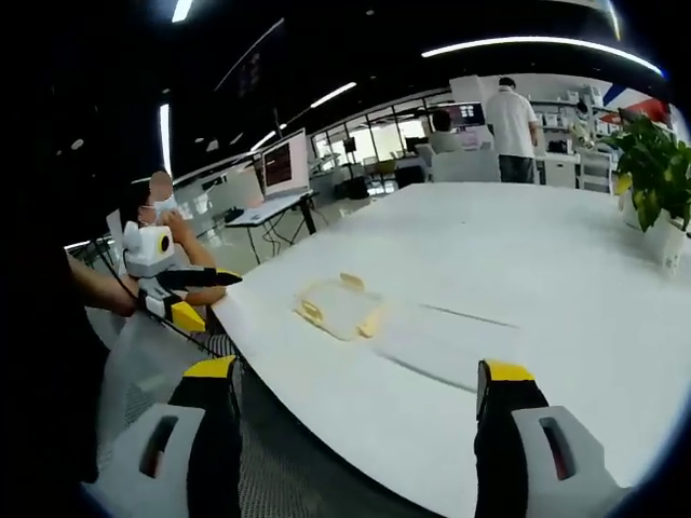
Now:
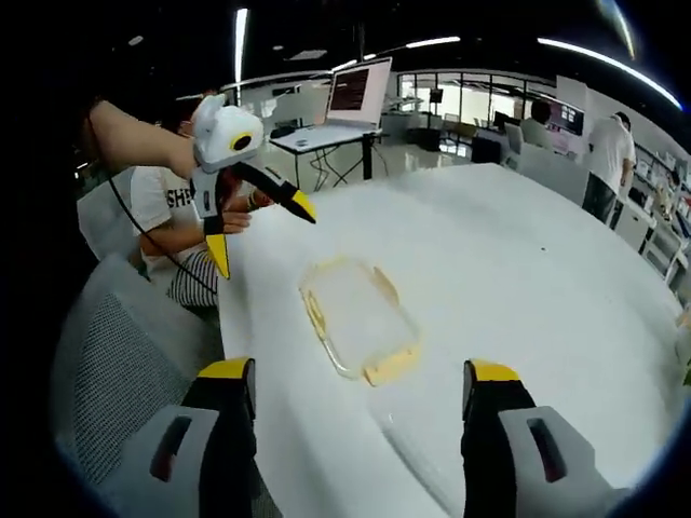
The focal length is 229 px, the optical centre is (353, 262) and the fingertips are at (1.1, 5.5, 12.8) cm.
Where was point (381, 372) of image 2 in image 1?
[370, 326]
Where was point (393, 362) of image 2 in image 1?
[374, 317]
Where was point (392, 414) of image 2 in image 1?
[390, 347]
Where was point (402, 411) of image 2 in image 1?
[395, 342]
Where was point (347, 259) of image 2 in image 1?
[318, 283]
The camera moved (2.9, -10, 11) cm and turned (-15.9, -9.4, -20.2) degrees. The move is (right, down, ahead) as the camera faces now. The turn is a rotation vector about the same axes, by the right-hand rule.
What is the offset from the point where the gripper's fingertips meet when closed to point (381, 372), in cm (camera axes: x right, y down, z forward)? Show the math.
Same point in image 1: (370, 326)
Lens distortion: too large to triangulate
Depth by eye ≈ 22.1 cm
Right of the camera ≈ 2.9 cm
Down from the camera ≈ 11.6 cm
Offset = (right, down, depth) - fingertips = (2.9, 11.6, 22.1) - (1.1, 5.5, 12.8) = (1.8, 6.1, 9.3) cm
Between the fingers? no
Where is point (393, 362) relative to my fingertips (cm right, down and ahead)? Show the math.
Same point in image 1: (374, 317)
Lens distortion: small
Corrected for the turn = (374, 317) rotated by (15.9, 9.4, 20.2) degrees = (402, 264)
Disparity in y = 264 - 362 = -98 px
Pixels from centre = 264 - 262 = 2 px
Depth = (focal length × move down - pixels from centre × move ahead) / disparity = (229 × (-10) - 2 × 11) / (-98) = (-2290 - 22) / (-98) = -2312 / (-98) = 23.6 cm
Right of the camera ≈ 4.4 cm
Down from the camera ≈ 11.2 cm
Offset = (right, down, depth) - fingertips = (4.4, 11.2, 23.6) - (1.1, 5.5, 12.8) = (3.3, 5.7, 10.8) cm
Between the fingers? no
